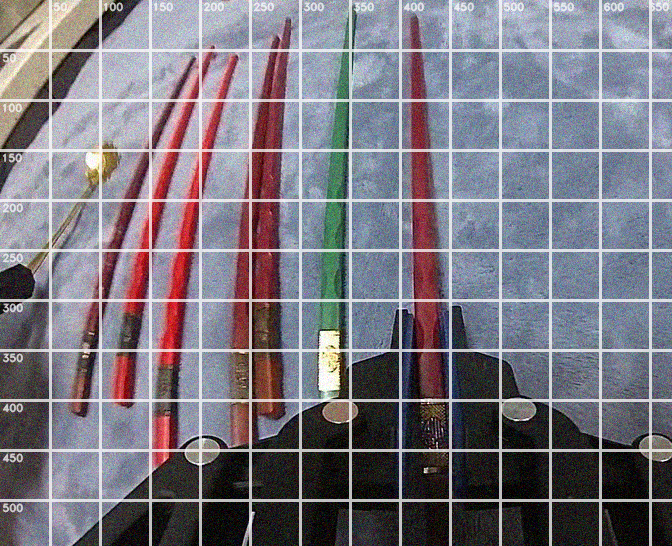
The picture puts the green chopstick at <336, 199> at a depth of 0.171 metres.
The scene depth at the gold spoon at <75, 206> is 0.252 metres.
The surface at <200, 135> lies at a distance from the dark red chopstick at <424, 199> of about 0.140 metres.
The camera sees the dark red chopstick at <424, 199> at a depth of 0.157 metres.
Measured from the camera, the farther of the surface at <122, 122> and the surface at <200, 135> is the surface at <122, 122>.
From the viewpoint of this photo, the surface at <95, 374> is 0.183 metres away.
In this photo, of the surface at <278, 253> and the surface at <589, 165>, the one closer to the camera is the surface at <589, 165>.
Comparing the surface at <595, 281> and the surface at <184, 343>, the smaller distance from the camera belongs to the surface at <595, 281>.
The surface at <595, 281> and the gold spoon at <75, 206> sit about 0.285 metres from each other.
